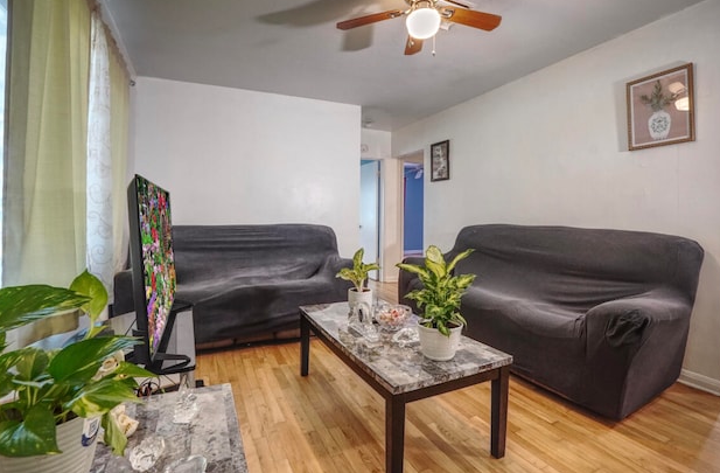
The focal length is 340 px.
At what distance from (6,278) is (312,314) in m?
1.35

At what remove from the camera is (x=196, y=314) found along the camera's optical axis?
2587 millimetres

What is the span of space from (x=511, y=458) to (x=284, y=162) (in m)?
3.46

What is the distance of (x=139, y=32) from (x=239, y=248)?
1.93m

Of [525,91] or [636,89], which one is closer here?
[636,89]

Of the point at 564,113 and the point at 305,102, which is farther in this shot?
the point at 305,102

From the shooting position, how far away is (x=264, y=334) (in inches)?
111

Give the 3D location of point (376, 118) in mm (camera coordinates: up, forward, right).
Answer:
(1616, 4697, 224)

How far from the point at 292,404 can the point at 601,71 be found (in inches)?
127

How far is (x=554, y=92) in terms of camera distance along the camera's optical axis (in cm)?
298

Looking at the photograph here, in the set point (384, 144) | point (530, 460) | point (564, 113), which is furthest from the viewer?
point (384, 144)

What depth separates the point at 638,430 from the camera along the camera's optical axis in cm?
169

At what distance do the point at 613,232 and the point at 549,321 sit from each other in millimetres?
918

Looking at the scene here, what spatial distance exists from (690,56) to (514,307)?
194 centimetres

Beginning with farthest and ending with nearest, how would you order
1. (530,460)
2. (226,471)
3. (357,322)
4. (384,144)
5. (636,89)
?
(384,144) → (636,89) → (357,322) → (530,460) → (226,471)

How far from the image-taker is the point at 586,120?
9.02 feet

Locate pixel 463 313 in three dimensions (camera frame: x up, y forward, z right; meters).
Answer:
(-0.57, 2.55, 0.77)

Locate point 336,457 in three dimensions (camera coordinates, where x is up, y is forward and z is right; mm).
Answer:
(-976, 1513, -103)

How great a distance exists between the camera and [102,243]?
2.07 m

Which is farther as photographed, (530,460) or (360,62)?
(360,62)

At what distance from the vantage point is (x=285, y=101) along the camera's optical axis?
3.94 m

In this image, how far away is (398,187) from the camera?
5354mm

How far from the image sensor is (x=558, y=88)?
116 inches
